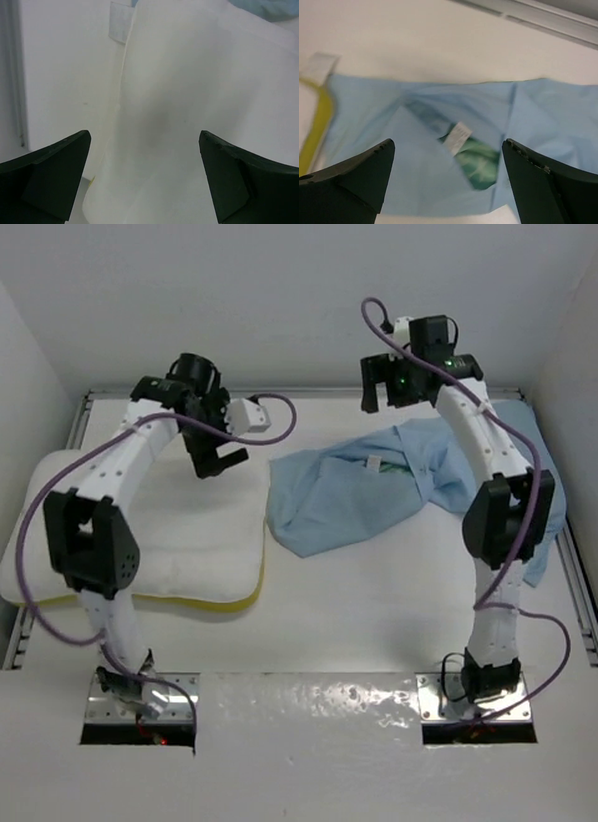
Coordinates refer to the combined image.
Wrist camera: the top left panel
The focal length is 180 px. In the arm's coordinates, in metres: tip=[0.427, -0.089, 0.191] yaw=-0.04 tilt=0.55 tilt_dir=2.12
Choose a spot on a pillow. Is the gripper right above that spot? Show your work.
Pillow: pixel (187, 117)
Spot straight below the gripper: (181, 82)
Gap right in the image ≈ 0.013 m
Gap up in the image ≈ -0.060 m
Image right, in the arm's axes = (cos(yaw), sin(yaw)) = (cos(-0.04), sin(-0.04)) = (0.999, -0.040)
Image up, in the arm's axes = (-sin(yaw), cos(yaw)) = (0.040, 0.999)
Move = gap right × image right + gap up × image up = 0.013 × (0.999, -0.040) + (-0.060) × (0.040, 0.999) = (0.011, -0.060) m
Target = tip + move = (0.427, -0.089) + (0.011, -0.060) = (0.438, -0.149) m
Length of the move = √(0.011² + (-0.060)²) = 0.061 m
Lined up (within 0.02 m)? 0.061 ≥ 0.02, so no
